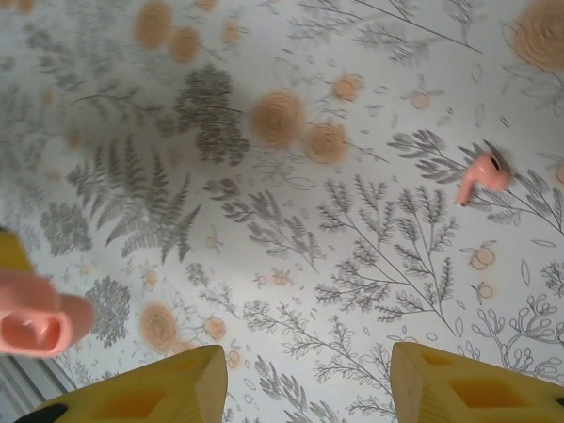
What translation, sideways and vertical only, points the jaws at the earbud?
Answer: right 9.8 cm, up 1.2 cm
How far in front of the end effector tip, along its axis, is the earbud?
Answer: 11.9 cm
What is the fingertip distance to the salmon-pink charging case seen at (x=55, y=326)?
Answer: 11.9 cm
